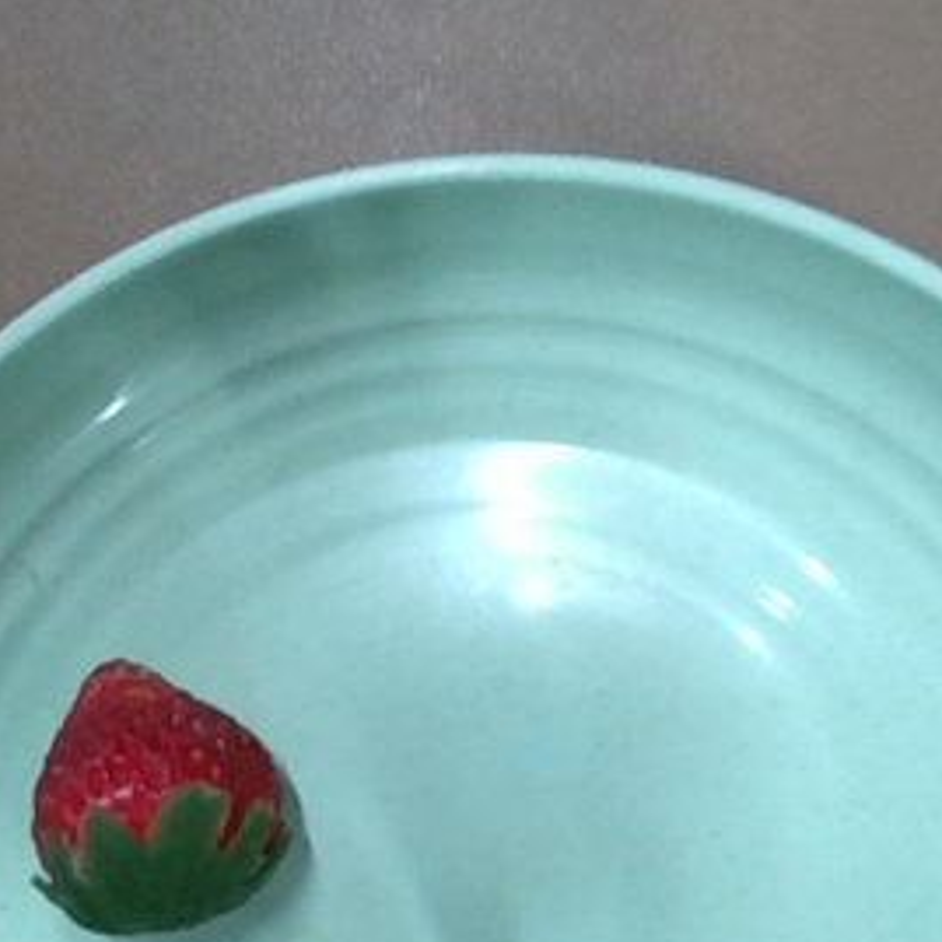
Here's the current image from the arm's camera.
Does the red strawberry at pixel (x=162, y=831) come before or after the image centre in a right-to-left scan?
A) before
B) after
B) after
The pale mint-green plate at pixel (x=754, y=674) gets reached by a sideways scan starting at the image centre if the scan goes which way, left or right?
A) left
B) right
B) right
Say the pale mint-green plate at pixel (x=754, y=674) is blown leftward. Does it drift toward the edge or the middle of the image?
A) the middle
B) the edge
A) the middle
